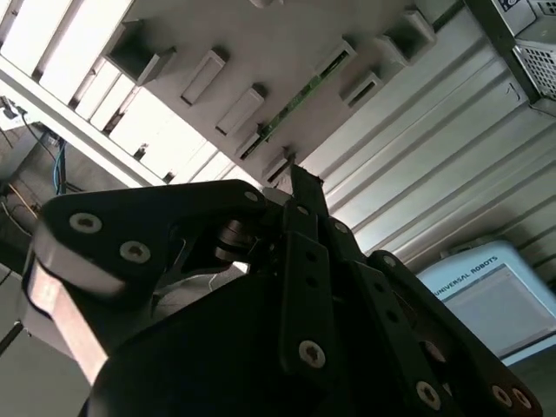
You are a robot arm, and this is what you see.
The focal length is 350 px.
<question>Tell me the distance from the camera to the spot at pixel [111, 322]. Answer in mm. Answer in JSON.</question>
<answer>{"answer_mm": 69}</answer>
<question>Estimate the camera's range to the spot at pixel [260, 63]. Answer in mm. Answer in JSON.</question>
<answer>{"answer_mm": 312}</answer>
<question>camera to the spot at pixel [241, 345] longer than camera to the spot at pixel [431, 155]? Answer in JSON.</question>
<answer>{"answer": false}</answer>
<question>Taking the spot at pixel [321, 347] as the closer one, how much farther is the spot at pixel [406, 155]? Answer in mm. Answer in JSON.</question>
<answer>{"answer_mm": 291}</answer>
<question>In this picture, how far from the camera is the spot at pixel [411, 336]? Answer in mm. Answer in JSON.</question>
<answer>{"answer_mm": 82}</answer>
